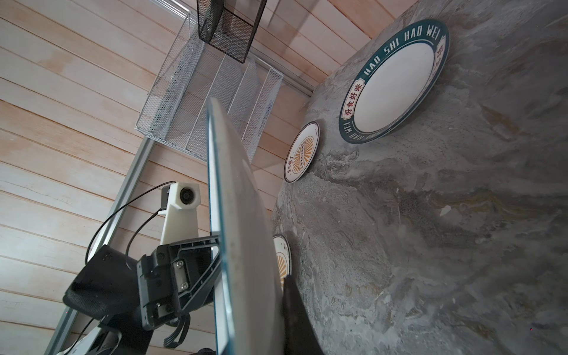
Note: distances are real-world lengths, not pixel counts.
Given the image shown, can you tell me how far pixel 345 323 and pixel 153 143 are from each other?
622mm

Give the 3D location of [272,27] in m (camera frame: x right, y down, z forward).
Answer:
(0.006, -0.415, 0.599)

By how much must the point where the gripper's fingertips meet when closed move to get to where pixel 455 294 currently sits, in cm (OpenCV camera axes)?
(16.6, 4.9, 8.2)

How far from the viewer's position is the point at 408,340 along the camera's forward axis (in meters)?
0.195

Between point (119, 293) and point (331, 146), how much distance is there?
436 mm

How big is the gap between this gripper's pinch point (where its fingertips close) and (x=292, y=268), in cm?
35.6

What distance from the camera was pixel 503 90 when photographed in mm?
199

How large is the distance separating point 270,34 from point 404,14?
14.53 inches

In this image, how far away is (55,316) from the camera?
0.538 meters

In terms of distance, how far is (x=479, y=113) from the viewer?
0.210 meters

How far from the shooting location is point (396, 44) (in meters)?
0.354

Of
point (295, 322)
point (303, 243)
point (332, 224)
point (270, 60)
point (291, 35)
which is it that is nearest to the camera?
point (295, 322)

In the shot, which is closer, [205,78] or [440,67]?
[440,67]

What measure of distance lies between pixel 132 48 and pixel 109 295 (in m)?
0.663

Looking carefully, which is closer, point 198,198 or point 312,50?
point 198,198

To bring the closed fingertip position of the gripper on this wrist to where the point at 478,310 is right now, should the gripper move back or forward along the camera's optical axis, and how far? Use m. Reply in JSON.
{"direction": "forward", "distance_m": 0.066}

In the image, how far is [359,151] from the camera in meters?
0.365

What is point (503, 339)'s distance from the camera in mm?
145

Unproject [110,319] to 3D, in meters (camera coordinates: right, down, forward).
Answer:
(-0.203, 0.173, 0.252)

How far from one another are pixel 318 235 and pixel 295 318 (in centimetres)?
33.0

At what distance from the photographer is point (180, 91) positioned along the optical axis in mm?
579

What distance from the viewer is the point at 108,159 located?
585 mm

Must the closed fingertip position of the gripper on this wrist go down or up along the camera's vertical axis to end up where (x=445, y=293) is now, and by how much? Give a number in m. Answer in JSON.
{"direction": "down", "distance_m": 0.052}

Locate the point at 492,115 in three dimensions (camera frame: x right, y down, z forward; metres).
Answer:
(0.224, -0.055, 0.199)

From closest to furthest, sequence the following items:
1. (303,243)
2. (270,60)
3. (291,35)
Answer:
(303,243)
(291,35)
(270,60)

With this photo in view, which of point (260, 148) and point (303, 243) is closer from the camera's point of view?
point (303, 243)

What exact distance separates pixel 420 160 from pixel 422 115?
66 millimetres
